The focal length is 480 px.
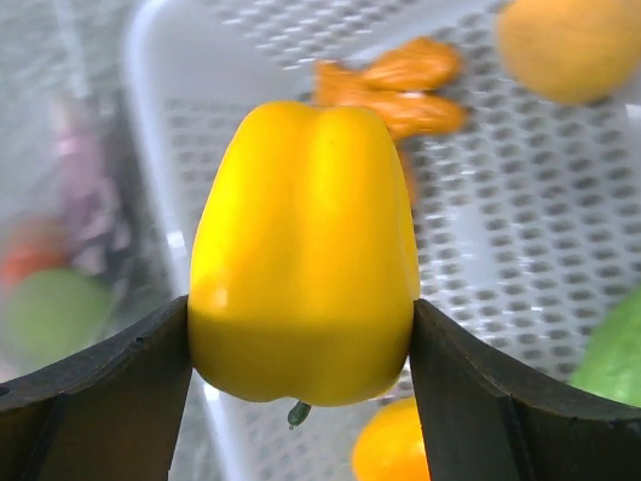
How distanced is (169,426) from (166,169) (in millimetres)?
163

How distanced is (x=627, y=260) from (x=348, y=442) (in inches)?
7.54

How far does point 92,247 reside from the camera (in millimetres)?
445

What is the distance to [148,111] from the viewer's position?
25.2cm

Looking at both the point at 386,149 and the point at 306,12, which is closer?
the point at 386,149

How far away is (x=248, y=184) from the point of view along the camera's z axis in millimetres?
126

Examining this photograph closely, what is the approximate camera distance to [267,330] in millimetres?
119

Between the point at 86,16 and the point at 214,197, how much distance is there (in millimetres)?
391

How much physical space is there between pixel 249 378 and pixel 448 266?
18.8cm

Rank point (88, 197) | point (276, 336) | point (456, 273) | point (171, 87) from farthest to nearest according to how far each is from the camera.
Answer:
point (88, 197) > point (456, 273) > point (171, 87) > point (276, 336)

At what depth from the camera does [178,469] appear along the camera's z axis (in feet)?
1.372

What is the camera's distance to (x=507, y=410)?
68 mm

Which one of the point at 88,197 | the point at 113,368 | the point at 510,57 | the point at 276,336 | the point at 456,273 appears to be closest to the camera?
the point at 113,368

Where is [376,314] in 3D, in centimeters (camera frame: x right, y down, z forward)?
(1.4, 1.9, 12.0)

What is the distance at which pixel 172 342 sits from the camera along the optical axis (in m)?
0.121

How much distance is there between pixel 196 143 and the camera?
26.7cm

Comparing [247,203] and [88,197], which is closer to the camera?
[247,203]

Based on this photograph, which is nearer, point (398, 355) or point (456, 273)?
point (398, 355)

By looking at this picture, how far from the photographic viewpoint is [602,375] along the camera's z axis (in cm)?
21.5

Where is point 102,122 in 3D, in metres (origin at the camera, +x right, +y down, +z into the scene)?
(-0.195, -0.106, 0.423)

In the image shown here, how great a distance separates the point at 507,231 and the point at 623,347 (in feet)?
0.273

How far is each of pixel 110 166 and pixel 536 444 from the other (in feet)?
1.421

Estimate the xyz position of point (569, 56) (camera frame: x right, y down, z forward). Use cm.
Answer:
(10.3, -7.6, 19.6)
